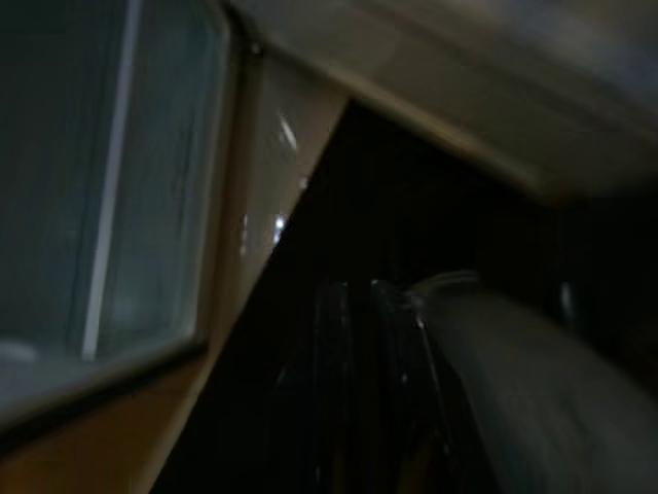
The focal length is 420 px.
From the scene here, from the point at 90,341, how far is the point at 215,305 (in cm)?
27.4

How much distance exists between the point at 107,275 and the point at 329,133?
398 mm

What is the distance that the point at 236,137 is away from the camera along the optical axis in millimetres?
679

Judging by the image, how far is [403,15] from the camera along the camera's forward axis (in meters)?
0.30

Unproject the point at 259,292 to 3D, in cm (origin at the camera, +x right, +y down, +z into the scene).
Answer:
(-12.3, 7.6, 67.5)

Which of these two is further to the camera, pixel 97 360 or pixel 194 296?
pixel 194 296

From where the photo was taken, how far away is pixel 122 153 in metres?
0.43

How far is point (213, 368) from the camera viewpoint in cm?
68.0

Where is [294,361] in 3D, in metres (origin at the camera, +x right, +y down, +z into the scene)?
(-0.007, 0.021, 0.076)

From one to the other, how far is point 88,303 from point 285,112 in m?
0.42

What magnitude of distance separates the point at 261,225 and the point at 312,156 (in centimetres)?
13.9

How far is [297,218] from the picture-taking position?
67.8cm

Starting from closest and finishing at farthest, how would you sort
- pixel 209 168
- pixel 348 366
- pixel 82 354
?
pixel 348 366 → pixel 82 354 → pixel 209 168

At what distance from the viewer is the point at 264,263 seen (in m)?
0.68

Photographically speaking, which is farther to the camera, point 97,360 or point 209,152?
point 209,152

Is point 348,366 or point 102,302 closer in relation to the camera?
point 348,366

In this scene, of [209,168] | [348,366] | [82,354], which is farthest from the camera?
[209,168]

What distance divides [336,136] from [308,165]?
0.07 meters

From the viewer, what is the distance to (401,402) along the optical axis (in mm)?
68

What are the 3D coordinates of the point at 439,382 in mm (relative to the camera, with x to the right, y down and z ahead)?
(18, 23, 71)

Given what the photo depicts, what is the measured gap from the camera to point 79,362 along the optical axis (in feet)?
1.27

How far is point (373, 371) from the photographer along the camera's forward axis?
0.261 ft

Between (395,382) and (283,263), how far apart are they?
0.61 meters
